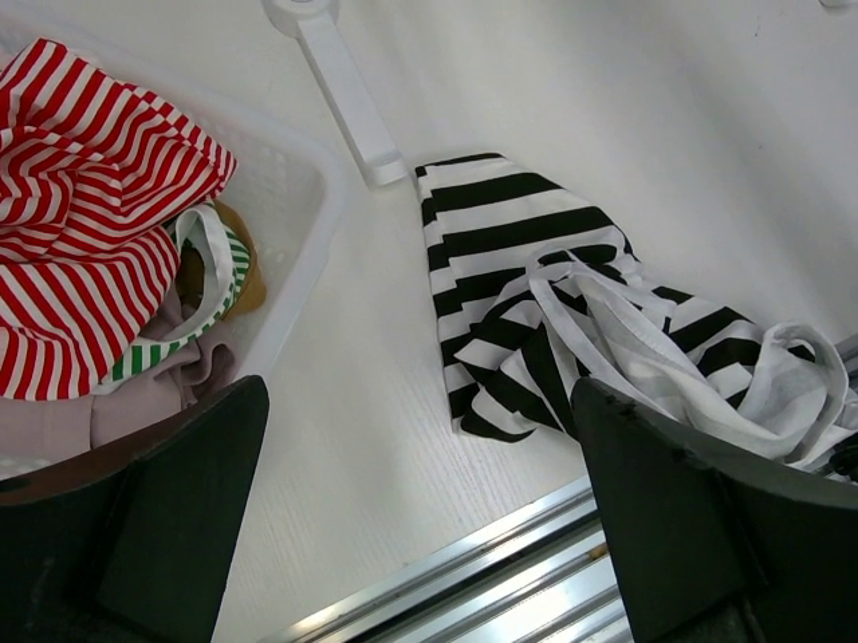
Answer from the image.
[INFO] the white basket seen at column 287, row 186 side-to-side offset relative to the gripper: 0.094m left
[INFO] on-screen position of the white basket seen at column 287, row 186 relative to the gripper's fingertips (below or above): above
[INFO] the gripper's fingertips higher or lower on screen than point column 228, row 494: higher
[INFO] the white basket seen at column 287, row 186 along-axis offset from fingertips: 0.209m
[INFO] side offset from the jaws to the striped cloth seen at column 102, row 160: 0.173m left
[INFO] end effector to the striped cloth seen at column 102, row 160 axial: 0.161m
